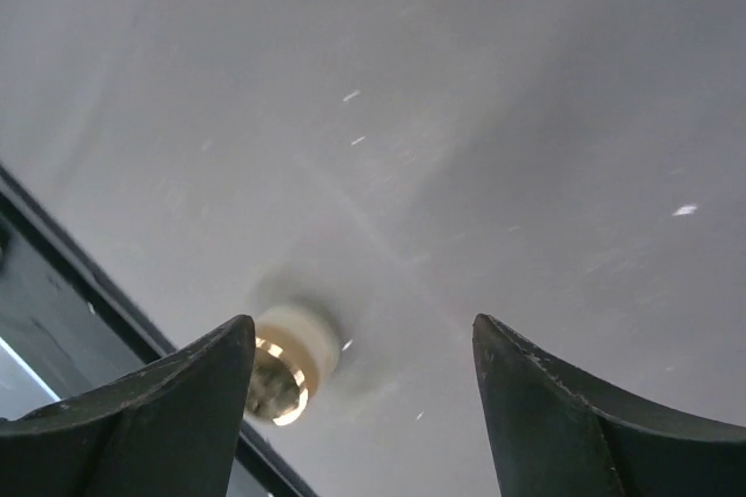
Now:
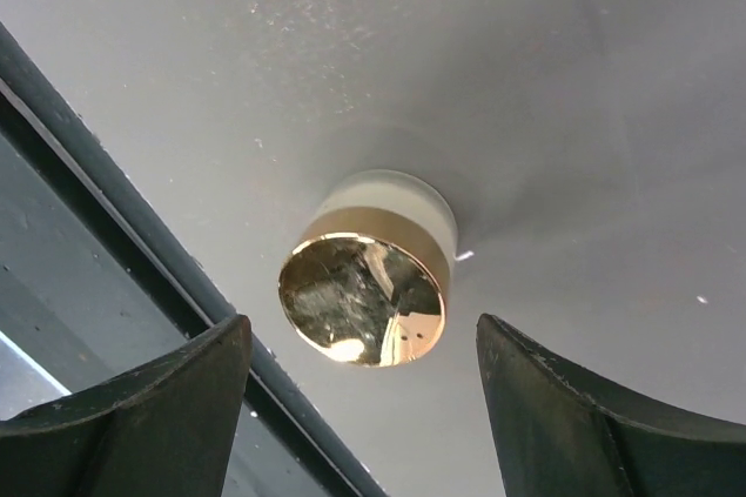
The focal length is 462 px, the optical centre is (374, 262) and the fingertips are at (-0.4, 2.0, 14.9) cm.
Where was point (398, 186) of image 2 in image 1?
[302, 317]
